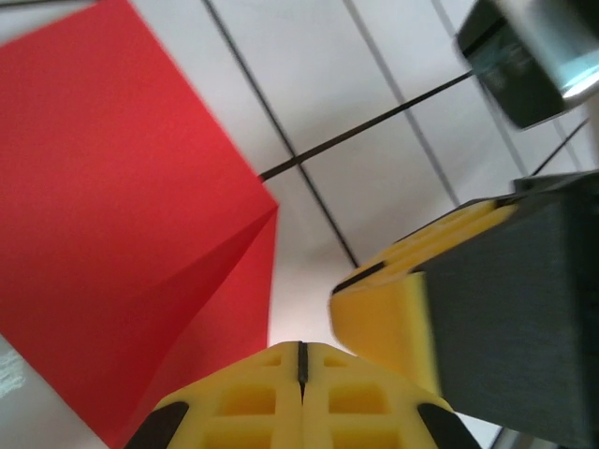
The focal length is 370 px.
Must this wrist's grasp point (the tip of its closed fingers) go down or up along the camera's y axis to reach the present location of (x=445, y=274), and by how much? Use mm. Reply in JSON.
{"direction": "up", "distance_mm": 23}

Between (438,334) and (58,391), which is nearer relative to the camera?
(438,334)

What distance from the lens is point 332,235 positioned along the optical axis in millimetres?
191

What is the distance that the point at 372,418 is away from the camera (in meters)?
0.060

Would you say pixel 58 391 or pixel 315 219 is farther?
pixel 315 219

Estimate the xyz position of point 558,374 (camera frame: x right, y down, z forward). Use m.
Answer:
(0.060, 0.034, 0.085)

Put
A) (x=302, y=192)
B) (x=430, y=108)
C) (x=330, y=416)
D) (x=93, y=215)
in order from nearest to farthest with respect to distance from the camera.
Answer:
(x=330, y=416) < (x=93, y=215) < (x=302, y=192) < (x=430, y=108)

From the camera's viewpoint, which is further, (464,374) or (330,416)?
(464,374)

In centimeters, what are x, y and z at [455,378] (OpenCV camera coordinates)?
(3.9, 3.8, 9.1)

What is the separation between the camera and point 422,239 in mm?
123

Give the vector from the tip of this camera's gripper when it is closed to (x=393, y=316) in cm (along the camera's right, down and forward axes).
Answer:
(2.4, -1.0, 0.5)

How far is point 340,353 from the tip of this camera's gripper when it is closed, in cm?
1.5

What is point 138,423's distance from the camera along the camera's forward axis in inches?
5.10

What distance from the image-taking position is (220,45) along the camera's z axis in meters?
0.181

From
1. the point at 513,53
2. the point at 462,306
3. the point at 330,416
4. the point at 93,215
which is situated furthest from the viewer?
the point at 93,215

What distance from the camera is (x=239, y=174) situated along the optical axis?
6.71 inches

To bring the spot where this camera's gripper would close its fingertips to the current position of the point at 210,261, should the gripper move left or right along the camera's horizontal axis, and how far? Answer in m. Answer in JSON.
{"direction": "left", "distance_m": 0.038}

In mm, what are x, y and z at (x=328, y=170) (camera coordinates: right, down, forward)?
(17, -30, 199)

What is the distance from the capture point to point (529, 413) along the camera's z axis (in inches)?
3.43

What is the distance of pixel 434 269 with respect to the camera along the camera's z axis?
0.296ft

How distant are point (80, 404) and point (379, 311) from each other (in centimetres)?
10.4

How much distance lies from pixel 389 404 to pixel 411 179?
0.185 meters

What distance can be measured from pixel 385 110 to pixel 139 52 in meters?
0.144

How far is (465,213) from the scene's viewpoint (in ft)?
0.410

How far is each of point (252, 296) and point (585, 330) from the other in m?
0.116

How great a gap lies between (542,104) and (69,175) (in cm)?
16.1

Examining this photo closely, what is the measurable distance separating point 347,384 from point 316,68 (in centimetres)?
18.4
